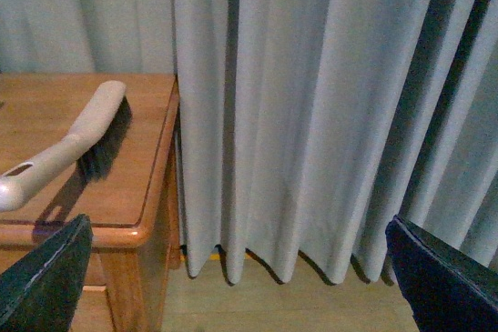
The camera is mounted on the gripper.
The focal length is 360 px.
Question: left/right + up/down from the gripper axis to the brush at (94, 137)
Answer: The in-plane displacement from the gripper axis to the brush at (94, 137) amounts to 5.1 in to the left and 4.6 in down.

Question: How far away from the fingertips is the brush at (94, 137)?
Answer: Distance from the claw tips to the brush at (94, 137) is estimated at 12.4 in.

